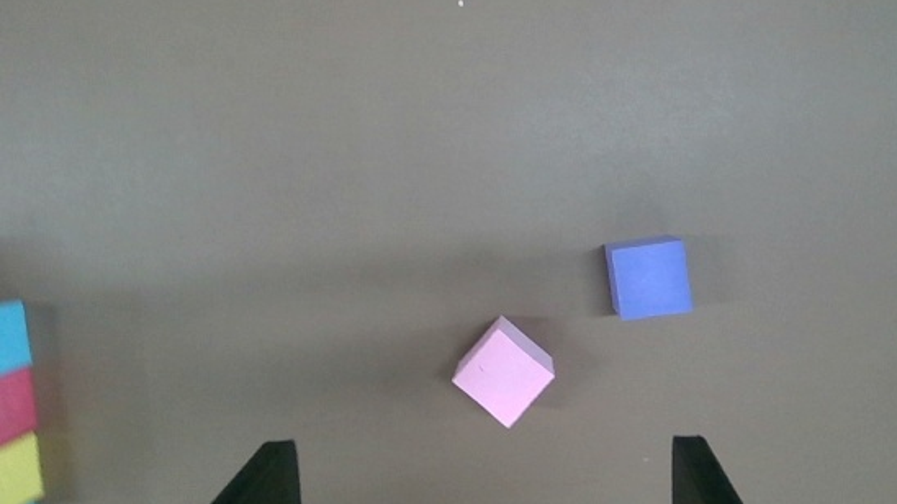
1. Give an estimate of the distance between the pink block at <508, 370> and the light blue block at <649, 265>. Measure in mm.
145 mm
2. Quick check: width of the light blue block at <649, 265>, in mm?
61 mm
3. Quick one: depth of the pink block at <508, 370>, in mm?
526 mm
